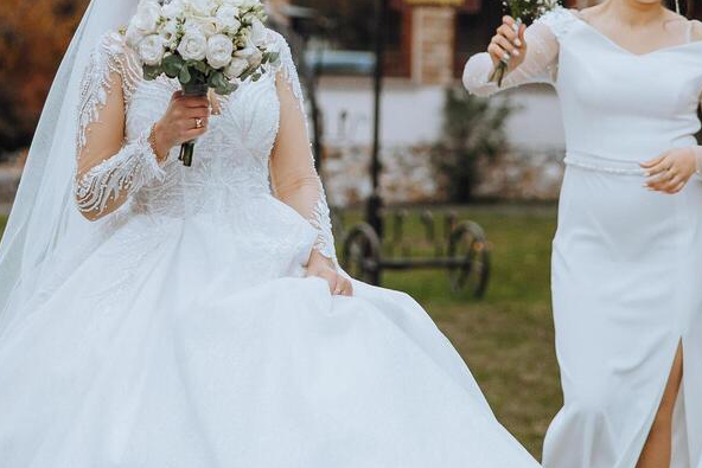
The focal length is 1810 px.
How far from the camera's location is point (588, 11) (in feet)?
19.4

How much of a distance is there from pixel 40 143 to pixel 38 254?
342 millimetres

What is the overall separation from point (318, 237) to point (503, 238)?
1354cm

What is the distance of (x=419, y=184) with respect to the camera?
22.5 m

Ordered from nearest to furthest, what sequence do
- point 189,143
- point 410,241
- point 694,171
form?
point 189,143 → point 694,171 → point 410,241

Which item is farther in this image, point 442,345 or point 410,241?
point 410,241

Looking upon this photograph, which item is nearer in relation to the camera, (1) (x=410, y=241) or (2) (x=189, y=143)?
(2) (x=189, y=143)

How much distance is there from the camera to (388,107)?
22342mm

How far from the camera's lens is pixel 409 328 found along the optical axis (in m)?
4.49

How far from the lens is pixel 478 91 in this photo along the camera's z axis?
5836 millimetres

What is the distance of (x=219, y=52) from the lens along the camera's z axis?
158 inches

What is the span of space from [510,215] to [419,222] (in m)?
1.04

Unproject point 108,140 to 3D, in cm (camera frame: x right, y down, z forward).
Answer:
(-60, -23, 447)

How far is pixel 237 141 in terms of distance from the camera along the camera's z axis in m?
4.55

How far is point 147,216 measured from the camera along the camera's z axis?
4.54m

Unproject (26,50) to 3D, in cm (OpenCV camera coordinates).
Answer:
(-404, -229, 2238)

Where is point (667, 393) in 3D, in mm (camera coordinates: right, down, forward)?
(984, 497, 5746)

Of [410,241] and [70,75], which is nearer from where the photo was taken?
[70,75]

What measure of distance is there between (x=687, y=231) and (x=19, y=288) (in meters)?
2.12

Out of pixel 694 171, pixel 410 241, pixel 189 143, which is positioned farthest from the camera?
pixel 410 241

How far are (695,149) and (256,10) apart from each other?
1.96 metres

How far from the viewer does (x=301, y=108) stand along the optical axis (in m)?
4.75

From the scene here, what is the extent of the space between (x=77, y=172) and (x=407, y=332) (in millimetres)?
908
